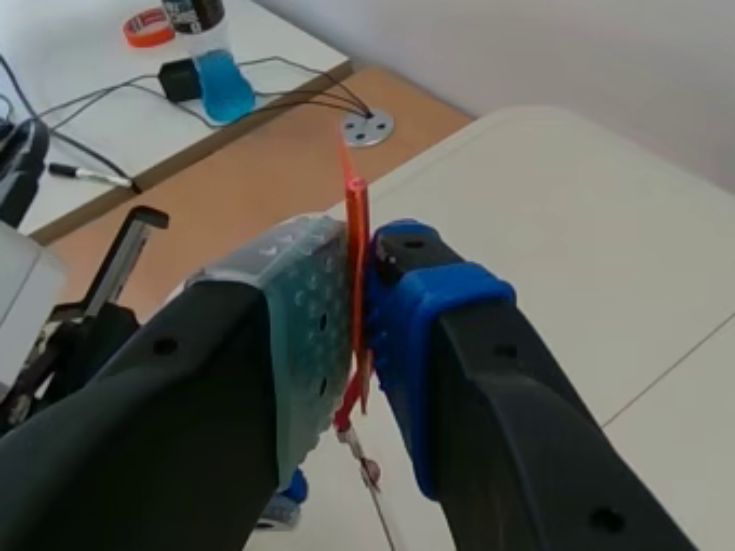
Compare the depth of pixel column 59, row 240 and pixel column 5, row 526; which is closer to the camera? pixel column 5, row 526
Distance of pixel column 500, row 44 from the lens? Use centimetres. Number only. 92.1
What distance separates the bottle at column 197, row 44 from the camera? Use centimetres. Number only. 107.2
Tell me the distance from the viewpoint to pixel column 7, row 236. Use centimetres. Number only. 21.9
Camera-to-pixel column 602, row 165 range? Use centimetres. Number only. 60.6
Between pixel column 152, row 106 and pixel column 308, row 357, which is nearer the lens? pixel column 308, row 357
